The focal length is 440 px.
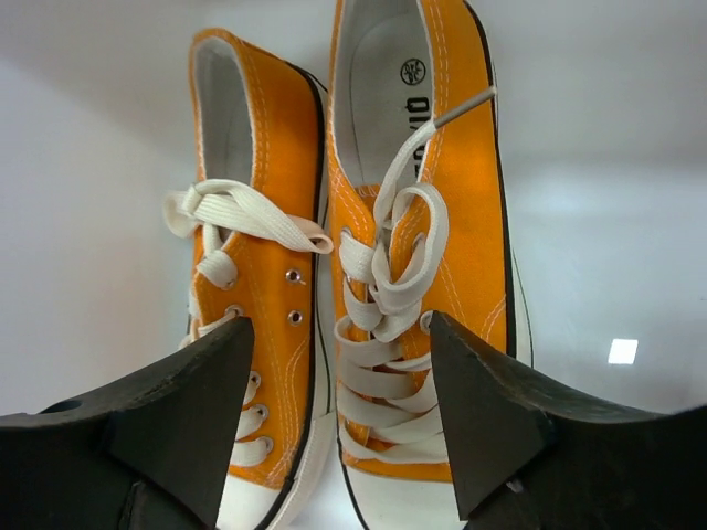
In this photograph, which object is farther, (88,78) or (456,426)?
(88,78)

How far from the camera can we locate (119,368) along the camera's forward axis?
0.759ft

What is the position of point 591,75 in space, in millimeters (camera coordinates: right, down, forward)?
(98, -80, 180)

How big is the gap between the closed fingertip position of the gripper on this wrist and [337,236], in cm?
3.2

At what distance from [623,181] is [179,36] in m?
0.22

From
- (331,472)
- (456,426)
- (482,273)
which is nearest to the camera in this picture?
(456,426)

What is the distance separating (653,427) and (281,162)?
0.16 m

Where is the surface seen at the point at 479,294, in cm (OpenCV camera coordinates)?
(4.6, 1.0, 16.3)

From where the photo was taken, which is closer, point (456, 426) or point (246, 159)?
point (456, 426)

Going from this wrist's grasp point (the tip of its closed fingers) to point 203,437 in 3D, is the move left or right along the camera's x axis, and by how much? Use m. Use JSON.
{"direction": "left", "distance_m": 0.030}

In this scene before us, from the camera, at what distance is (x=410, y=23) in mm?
155

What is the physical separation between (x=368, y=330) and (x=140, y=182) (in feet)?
0.48

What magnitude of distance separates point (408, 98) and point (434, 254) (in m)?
0.07

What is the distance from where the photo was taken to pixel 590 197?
18.6 cm

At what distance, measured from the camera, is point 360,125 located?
16.1cm

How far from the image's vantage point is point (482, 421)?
0.09m

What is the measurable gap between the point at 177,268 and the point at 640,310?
0.738 feet

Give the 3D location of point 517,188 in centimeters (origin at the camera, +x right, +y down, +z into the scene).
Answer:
(7.3, -3.6, 19.6)

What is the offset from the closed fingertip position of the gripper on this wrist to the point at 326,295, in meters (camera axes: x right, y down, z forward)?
(-0.009, -0.006, 0.056)

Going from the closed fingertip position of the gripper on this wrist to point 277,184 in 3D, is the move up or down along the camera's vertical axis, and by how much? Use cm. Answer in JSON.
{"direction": "up", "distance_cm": 5.2}

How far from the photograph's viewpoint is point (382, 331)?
0.15m

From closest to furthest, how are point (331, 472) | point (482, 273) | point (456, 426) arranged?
point (456, 426), point (482, 273), point (331, 472)

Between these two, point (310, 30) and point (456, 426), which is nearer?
point (456, 426)

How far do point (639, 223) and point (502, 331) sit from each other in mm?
76

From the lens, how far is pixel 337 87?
0.508 feet

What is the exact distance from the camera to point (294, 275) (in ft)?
0.63

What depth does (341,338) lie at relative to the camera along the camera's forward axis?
0.16m
